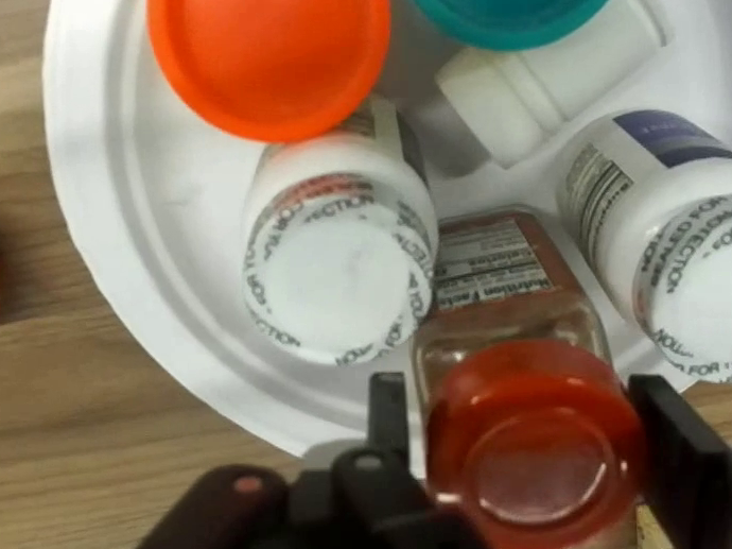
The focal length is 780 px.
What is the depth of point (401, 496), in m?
0.114
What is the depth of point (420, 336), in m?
0.175
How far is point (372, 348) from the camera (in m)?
0.167
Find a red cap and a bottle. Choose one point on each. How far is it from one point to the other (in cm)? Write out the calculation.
Red cap: at (537, 449), depth ≈ 14.6 cm
Bottle: at (716, 266), depth ≈ 15.8 cm
Difference in the image plane ≈ 5.2 cm
Depth difference = 15.8 - 14.6 = 1.2 cm
Total distance = √(difference in the image plane² + depth difference²) = √(5.2² + 1.2²) = 5.3 cm
